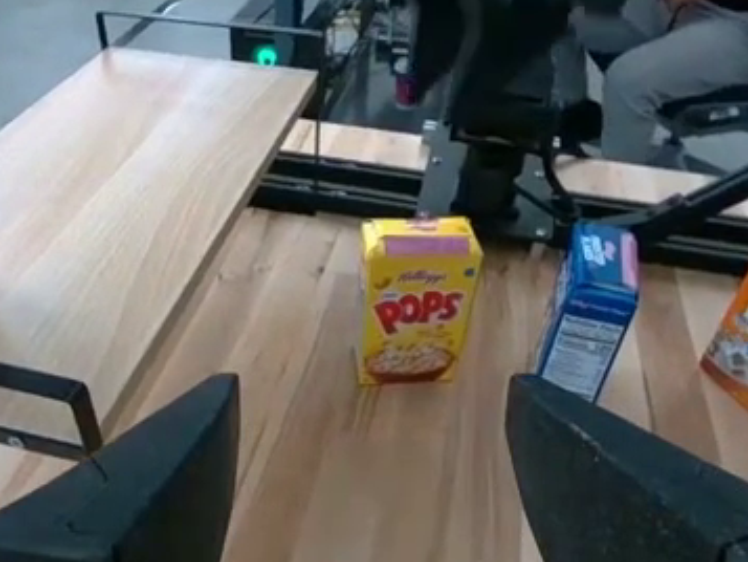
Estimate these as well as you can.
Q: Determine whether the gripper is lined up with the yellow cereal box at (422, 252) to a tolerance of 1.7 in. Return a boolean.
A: False
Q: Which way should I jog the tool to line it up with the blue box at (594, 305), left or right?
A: Right.
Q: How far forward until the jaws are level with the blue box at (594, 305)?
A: ~287 mm.
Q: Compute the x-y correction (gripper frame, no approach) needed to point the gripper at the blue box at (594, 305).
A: Right 154 mm; down 94 mm.
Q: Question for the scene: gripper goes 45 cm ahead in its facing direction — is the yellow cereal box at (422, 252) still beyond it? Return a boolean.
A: False
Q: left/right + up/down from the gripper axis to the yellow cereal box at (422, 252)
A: Right 53 mm; down 70 mm.
